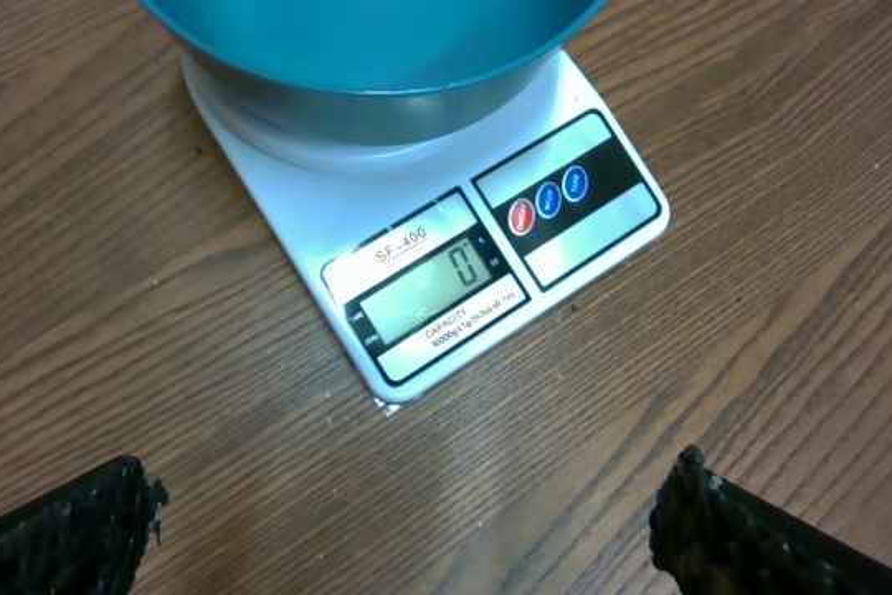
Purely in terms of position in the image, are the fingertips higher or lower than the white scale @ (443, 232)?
lower
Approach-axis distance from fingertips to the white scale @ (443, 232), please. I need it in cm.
approx. 13.7cm
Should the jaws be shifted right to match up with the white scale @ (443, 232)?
yes
